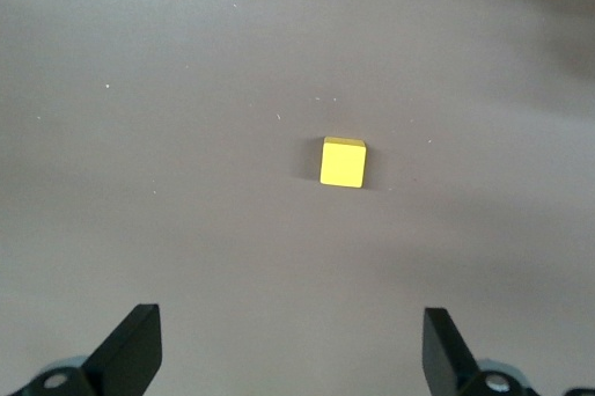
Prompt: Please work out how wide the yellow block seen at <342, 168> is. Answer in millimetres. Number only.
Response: 49

